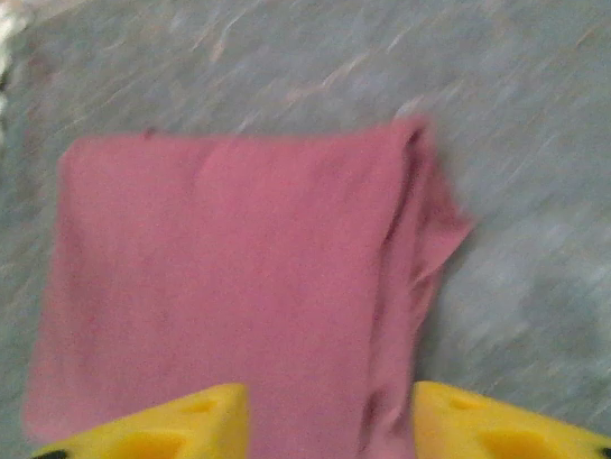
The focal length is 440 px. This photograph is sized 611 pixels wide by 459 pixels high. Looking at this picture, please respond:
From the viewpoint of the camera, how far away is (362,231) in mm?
201

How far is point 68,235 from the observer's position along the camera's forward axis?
30.7cm

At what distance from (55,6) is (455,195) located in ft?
1.288

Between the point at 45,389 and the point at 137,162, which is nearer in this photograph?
the point at 137,162

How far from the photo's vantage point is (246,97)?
267mm

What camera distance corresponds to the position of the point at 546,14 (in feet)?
0.618

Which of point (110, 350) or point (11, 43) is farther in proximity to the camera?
point (11, 43)

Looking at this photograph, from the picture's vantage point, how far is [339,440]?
7.69 inches

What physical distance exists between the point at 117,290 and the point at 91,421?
79mm

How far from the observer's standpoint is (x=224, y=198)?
24.1cm

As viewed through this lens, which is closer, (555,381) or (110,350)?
(555,381)

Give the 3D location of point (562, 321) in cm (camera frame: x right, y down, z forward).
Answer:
(10.2, 3.6, 16.7)

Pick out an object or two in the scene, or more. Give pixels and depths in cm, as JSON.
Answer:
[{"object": "shirt", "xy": [225, 263], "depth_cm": 23.6}]

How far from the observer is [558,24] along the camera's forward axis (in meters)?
0.185

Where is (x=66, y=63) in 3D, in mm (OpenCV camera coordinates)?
(-194, -135, 368)

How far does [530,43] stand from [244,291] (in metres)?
0.179

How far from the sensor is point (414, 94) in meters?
0.213

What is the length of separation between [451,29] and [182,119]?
0.173 m
